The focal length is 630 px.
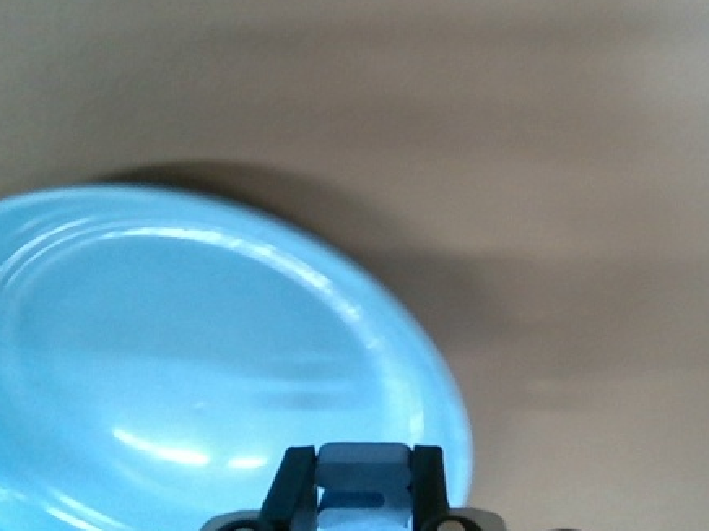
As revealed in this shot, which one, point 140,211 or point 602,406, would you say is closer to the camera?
point 140,211

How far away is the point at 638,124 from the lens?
0.168 metres

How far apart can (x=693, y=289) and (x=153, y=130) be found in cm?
17.4

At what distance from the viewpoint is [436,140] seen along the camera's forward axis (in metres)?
0.180

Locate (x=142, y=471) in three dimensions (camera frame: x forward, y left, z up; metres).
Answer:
(0.263, 0.085, -0.083)

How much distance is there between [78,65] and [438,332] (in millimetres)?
137

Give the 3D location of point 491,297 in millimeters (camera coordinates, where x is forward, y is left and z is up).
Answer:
(204, -45, -11)

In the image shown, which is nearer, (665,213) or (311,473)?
(311,473)

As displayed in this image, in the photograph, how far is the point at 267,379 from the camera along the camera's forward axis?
228 millimetres

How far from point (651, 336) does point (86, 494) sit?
231 millimetres

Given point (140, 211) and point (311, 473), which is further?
point (140, 211)

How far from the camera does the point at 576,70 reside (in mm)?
163

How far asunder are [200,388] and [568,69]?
16.6 cm

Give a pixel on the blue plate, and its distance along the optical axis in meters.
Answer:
(73,369), 0.239 meters

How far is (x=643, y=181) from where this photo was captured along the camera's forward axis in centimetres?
17.6

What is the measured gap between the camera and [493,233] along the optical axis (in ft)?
0.629

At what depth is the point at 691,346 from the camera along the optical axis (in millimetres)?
202

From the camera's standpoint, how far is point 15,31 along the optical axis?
183 millimetres
